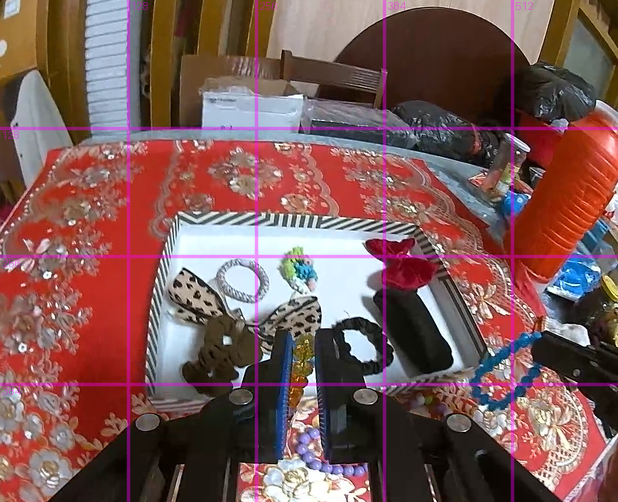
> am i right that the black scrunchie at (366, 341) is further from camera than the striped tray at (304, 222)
no
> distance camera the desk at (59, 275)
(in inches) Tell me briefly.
That's 10.7 in.
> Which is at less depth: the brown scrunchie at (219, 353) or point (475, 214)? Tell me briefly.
I'd say the brown scrunchie at (219, 353).
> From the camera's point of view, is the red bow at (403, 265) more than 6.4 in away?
yes
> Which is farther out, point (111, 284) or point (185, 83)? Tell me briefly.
Point (185, 83), by depth.
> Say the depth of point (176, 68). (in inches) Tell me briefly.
Around 35.6 in.
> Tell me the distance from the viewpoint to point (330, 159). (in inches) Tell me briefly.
Roughly 23.8 in from the viewpoint.
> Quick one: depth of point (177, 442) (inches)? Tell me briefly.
Maybe 2.4 in.
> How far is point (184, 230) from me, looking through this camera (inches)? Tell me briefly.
About 13.7 in from the camera.
